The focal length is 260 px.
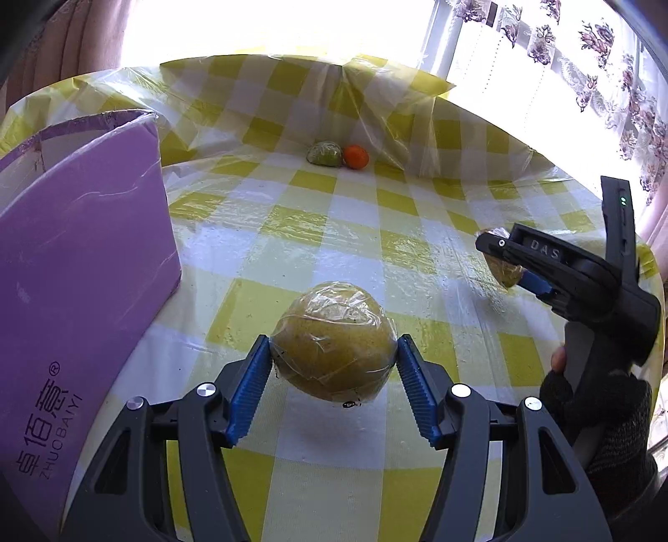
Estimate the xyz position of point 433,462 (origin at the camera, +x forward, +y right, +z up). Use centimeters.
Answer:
(11.3, 5.7, -10.8)

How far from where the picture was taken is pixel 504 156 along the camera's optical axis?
38.4 cm

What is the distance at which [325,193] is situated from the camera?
0.997 feet

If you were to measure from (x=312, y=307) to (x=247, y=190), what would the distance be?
22.0 cm

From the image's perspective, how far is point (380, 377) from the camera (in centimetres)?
10.5

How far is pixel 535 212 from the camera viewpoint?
33.8cm

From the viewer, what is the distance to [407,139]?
1.280ft

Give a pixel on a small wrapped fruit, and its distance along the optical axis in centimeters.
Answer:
(325, 153), 36.1 centimeters

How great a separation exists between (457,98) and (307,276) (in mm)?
489

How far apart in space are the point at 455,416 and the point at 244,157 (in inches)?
15.63

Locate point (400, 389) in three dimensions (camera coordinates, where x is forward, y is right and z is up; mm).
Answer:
(146, 40, -70)

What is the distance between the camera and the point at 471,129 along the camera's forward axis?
0.368 meters

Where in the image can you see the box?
[79, 292]

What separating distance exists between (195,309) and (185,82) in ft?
1.361

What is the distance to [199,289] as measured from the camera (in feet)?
0.542

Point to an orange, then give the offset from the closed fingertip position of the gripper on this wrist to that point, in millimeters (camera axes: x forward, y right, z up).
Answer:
[356, 156], offset (242, 33, 223)

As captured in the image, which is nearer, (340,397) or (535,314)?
(340,397)

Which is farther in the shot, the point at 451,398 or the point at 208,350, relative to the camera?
the point at 208,350

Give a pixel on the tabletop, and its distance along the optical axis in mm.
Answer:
(334, 216), 270 mm

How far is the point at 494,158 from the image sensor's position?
0.389 meters

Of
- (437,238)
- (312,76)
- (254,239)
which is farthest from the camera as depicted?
(312,76)

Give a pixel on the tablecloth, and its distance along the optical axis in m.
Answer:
[388,104], 0.343 m
